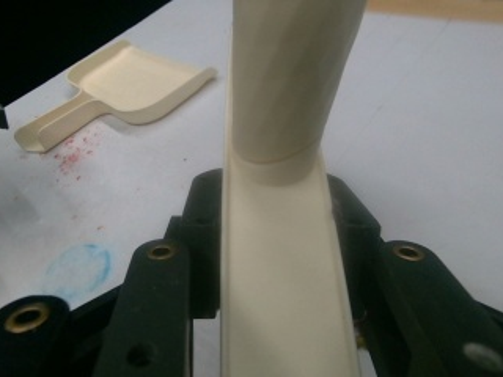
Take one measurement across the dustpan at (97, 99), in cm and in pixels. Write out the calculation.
Physical size ≈ 18.5 cm
Opposite edges: (16, 141), (175, 61)
Size in the image = √((175 − 16)² + (141 − 61)²) = 178 px
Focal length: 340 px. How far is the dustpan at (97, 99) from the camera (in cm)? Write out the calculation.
Distance = focal length × physical size ÷ size in the image = 340 × 18.5 ÷ 178 = 35.3 cm
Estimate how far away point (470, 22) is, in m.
0.32
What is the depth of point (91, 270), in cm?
22.6
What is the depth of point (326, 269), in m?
0.07
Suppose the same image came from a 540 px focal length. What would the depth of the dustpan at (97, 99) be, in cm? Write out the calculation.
Distance = focal length × physical size ÷ size in the image = 540 × 18.5 ÷ 178 = 56.1 cm
